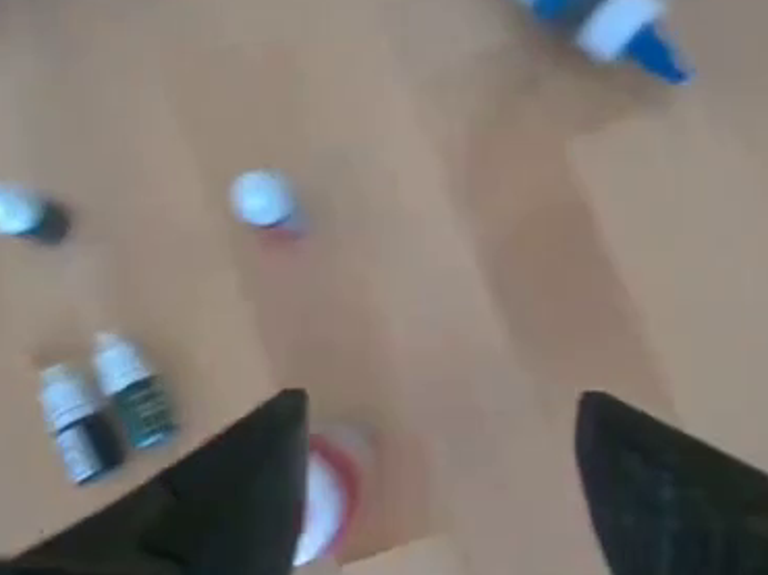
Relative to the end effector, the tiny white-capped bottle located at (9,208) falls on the left.
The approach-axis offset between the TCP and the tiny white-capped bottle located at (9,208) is 6.0 inches.
